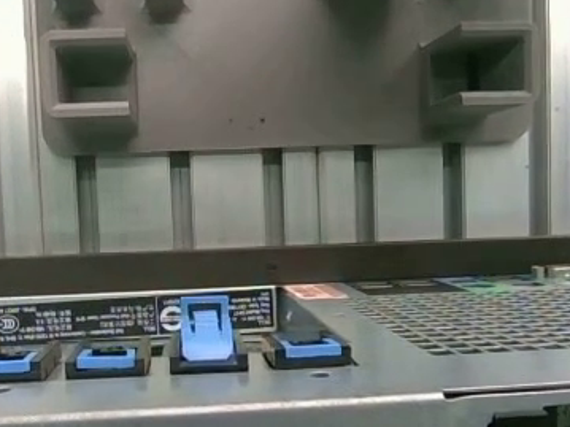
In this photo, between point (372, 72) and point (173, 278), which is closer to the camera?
point (173, 278)

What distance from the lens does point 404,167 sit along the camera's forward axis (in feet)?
0.93

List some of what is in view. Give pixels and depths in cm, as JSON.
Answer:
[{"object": "blue latches", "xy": [205, 335], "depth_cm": 13.4}]

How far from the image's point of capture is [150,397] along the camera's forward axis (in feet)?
0.34

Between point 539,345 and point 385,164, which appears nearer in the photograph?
point 539,345

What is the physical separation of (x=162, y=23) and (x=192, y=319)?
6.37 inches

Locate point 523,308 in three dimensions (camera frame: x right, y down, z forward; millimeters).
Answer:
(69, 28, 188)

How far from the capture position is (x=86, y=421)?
0.10 m

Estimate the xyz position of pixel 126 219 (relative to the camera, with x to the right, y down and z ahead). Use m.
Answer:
(-0.068, 0.003, 0.263)

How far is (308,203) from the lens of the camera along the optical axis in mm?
276

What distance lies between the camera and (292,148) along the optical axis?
0.27 metres

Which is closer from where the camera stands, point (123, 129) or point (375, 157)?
point (123, 129)

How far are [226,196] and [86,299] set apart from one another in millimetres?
73

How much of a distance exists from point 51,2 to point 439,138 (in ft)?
0.57

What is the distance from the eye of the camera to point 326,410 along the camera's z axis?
10.2 centimetres

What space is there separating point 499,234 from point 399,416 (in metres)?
0.20

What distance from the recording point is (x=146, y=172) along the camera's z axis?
0.870ft

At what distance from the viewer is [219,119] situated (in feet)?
0.87
